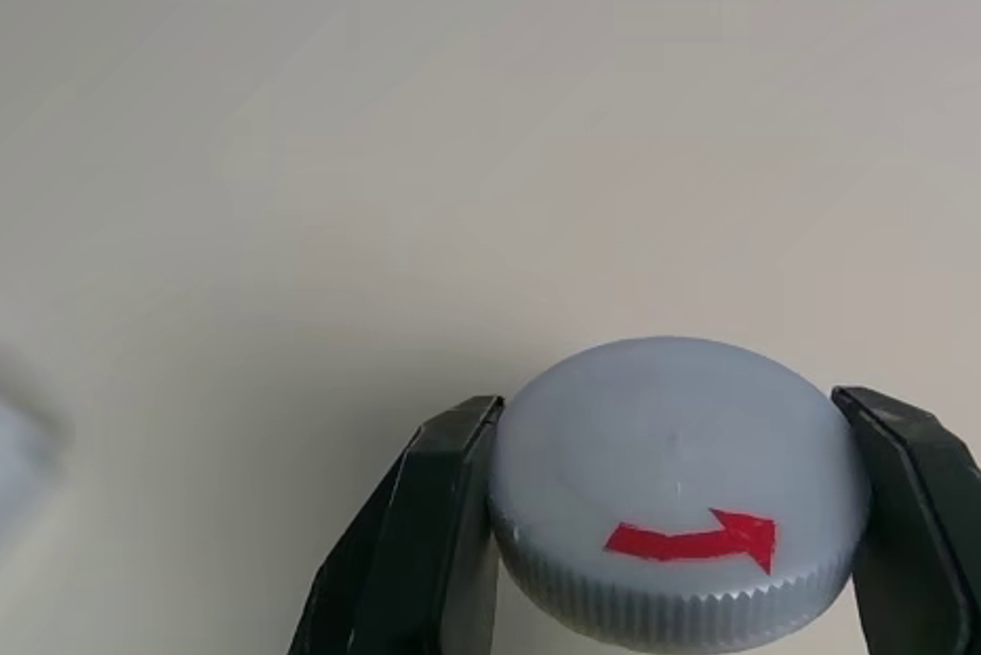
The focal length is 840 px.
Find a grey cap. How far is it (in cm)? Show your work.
Pixel: (678, 493)
Opposite edges: (491, 497), (866, 497)
Size in pixels = 866 - 491 = 375 px
Real size ≈ 4.9 cm
Distance = focal length * real size / size in pixels = 840 * 4.9 / 375 = 11.0 cm
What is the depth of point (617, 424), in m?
0.113
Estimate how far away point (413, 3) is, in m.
0.319
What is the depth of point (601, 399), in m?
0.117
